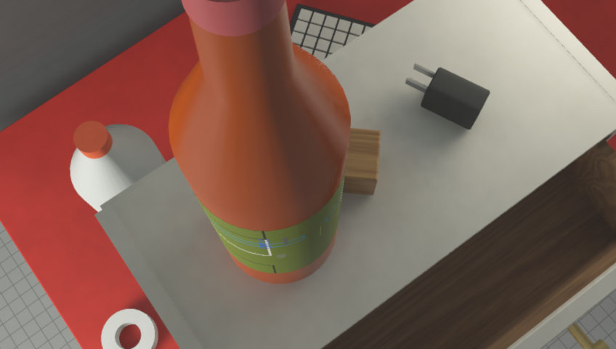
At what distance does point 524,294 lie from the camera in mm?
548

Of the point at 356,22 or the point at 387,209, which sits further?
the point at 356,22

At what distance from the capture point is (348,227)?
0.464 meters

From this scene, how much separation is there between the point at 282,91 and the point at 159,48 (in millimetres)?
787

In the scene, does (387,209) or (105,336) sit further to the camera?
(105,336)

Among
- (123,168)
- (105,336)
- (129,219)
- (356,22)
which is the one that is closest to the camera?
(129,219)

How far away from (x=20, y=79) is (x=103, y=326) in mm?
372

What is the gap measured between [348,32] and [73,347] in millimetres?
1131

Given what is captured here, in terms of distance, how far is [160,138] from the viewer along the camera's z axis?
0.937 m

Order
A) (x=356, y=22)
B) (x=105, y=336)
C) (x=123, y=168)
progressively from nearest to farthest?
(x=123, y=168)
(x=105, y=336)
(x=356, y=22)

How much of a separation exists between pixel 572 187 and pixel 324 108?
38.1 cm

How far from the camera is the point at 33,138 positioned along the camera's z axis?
939 millimetres

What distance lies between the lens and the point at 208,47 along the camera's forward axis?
20.2cm

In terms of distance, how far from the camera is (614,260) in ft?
1.595

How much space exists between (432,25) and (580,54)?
0.356 ft

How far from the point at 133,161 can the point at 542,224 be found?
1.212 feet

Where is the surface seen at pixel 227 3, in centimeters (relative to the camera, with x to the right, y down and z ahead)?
(-2.0, -4.3, 17.4)

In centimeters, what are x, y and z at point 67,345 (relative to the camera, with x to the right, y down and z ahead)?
(-58.4, 41.6, 168.0)

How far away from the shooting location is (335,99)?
27.4 centimetres

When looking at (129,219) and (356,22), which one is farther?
(356,22)

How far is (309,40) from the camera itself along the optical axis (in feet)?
3.158

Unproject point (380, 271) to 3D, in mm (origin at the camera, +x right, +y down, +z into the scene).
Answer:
(48, 64, 455)

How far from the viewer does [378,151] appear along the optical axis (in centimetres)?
44.4
